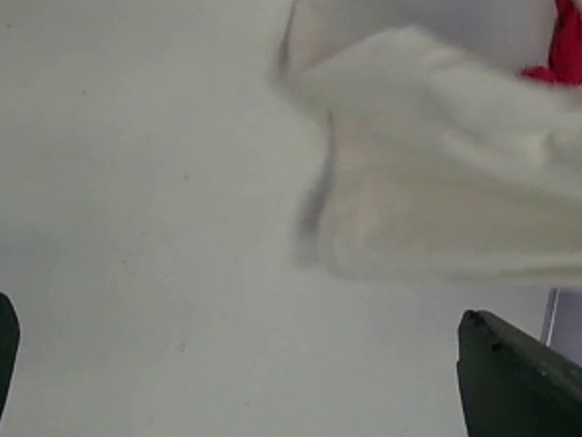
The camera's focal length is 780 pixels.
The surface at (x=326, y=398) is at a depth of 578 mm.
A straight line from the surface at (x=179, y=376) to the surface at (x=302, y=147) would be 167 mm long.
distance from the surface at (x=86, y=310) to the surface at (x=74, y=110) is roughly 108 mm
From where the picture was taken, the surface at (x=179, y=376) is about 474 mm away.
